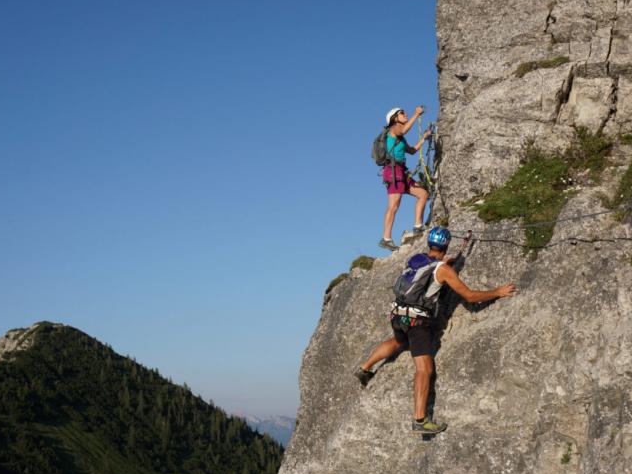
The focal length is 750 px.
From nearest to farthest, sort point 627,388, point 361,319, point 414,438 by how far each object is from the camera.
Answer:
point 627,388
point 414,438
point 361,319

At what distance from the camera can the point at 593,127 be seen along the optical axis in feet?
58.0

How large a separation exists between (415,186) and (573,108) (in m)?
4.48

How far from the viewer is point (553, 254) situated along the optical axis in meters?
14.8

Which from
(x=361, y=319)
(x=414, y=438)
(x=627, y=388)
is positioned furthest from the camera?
(x=361, y=319)

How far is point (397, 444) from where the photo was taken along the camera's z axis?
15476 millimetres

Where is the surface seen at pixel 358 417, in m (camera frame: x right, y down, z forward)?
(0.92, 3.92, 16.28)

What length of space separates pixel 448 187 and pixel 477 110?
212 cm

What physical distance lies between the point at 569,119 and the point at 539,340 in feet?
22.0

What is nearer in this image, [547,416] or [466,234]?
[547,416]

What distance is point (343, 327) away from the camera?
18.6 meters

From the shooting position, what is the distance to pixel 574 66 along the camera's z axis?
1841 centimetres

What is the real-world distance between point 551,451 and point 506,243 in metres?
4.71

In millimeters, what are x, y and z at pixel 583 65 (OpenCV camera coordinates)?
(6549, -4197, 18365)

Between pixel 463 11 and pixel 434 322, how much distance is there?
10.7 m

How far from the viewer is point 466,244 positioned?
651 inches

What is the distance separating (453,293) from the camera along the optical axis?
16.4 meters

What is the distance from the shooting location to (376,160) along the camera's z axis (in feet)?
67.1

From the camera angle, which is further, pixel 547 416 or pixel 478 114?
pixel 478 114

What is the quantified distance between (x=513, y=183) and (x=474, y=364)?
503cm

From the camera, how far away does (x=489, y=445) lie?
1369 centimetres

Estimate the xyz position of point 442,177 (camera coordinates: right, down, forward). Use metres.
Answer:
(3.31, -1.55, 19.60)

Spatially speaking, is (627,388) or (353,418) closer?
(627,388)
